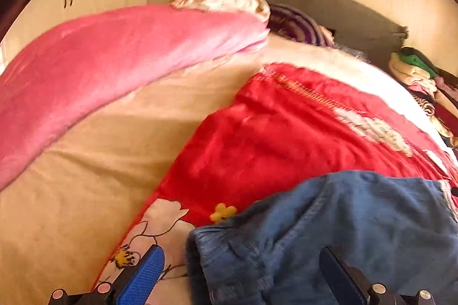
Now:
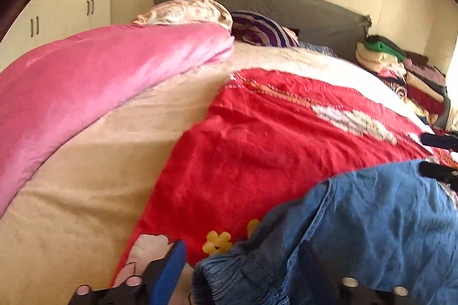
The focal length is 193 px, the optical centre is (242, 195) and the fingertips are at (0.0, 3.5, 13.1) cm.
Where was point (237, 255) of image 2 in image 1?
[229, 228]
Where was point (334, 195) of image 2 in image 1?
[334, 190]
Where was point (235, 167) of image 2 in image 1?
[250, 152]
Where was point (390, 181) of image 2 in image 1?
[393, 188]
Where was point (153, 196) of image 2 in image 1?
[172, 167]
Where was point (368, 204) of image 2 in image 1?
[368, 206]
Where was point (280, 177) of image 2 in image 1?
[290, 167]
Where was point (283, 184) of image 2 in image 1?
[291, 173]
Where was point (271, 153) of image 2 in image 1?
[285, 145]
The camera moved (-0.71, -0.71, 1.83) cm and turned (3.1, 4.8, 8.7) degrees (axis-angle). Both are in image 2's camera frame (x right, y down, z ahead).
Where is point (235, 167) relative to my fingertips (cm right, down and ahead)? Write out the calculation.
Same point in image 1: (250, 152)
Lens distortion: small
Without the rotation = (250, 152) rotated by (-3.1, -4.8, -8.7) degrees = (228, 163)
Shift in x = 228 - 235 = -7 px, too small to triangulate
Depth by eye ~ 17.5 cm
Right of the camera = (x - centre x) * depth / focal length = (235 - 242) * 17.5 / 193 = -0.6 cm
Down from the camera = (y - centre y) * depth / focal length = (167 - 195) * 17.5 / 193 = -2.5 cm
Offset = (right, down, depth) - fingertips = (-0.6, -2.5, 17.5) - (0.0, 3.5, 13.1) = (-0.6, -6.0, 4.4) cm
Is that point where the fingertips would close? no
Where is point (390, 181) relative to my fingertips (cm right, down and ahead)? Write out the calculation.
Same point in image 1: (393, 188)
Lens distortion: too large to triangulate
Depth by eye ~ 18.0 cm
Right of the camera ~ 17.6 cm
Down from the camera ~ -1.7 cm
Offset = (right, down, depth) - fingertips = (17.6, -1.7, 18.0) - (0.0, 3.5, 13.1) = (17.6, -5.2, 4.9) cm
Is that point where the fingertips would close? no
